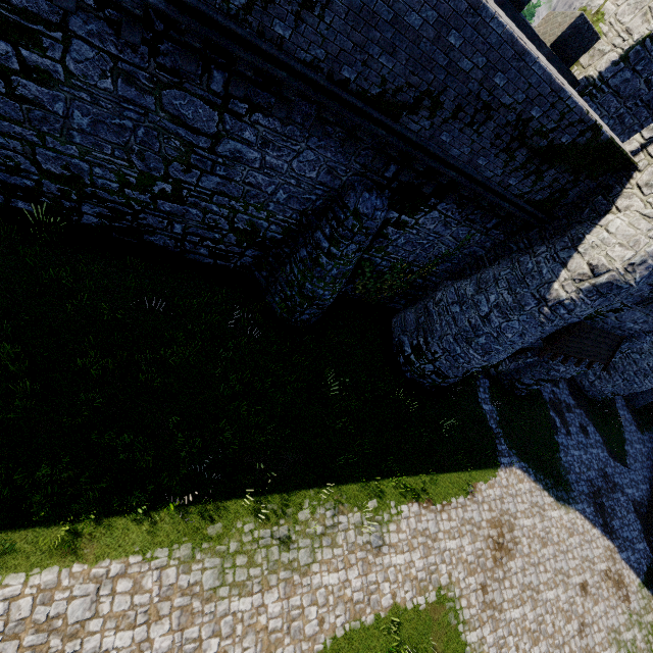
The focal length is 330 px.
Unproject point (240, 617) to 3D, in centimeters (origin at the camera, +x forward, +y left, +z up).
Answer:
(848, 224, -757)

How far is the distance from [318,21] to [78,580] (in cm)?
1252

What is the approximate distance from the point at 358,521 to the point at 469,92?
503 inches

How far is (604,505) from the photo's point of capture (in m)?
20.1

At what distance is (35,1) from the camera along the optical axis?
5699 millimetres

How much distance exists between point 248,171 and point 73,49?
406 centimetres

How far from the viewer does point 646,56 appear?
414 inches

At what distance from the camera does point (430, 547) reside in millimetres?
12211

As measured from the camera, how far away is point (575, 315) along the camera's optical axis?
11211 millimetres

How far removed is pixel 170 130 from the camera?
26.0ft

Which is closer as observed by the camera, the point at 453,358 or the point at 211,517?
the point at 211,517

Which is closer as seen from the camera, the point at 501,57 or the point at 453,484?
the point at 501,57

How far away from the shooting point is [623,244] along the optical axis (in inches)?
376

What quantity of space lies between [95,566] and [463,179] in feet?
45.3

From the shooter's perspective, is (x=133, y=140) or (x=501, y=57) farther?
(x=133, y=140)

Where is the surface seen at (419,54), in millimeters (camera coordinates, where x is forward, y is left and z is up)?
(6555, -1874, 5459)

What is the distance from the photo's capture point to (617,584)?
17219 mm

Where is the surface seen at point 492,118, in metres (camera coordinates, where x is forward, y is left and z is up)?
(7.93, -4.03, 5.04)

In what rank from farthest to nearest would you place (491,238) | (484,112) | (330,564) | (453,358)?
(453,358), (491,238), (330,564), (484,112)

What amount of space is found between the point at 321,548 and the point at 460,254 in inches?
475

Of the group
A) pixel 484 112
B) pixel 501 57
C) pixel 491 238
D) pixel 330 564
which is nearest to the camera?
pixel 501 57

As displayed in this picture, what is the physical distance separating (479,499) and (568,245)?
36.5ft

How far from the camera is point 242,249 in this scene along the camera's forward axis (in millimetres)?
12109
